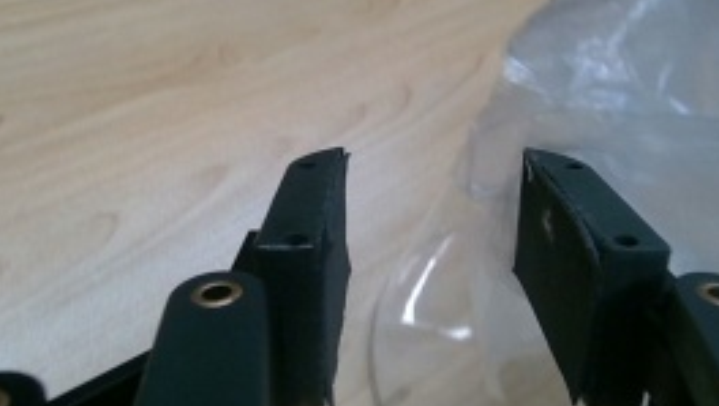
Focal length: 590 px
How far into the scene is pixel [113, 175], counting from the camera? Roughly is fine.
From the lens, pixel [113, 175] is about 25 centimetres away.
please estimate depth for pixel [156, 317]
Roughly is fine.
Looking through the camera, pixel [156, 317] is about 22 centimetres away.
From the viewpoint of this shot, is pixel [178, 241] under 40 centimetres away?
yep
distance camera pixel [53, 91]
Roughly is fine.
From the lens, pixel [53, 91] is about 26 centimetres away.
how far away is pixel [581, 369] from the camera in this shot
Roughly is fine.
The photo places pixel [581, 369] at a depth of 8 centimetres.
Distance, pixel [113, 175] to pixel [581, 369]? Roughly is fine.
Taking depth into account, pixel [113, 175] and pixel [581, 369] are 22 centimetres apart.
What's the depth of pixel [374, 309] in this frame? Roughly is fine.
Pixel [374, 309] has a depth from the camera of 25 centimetres.
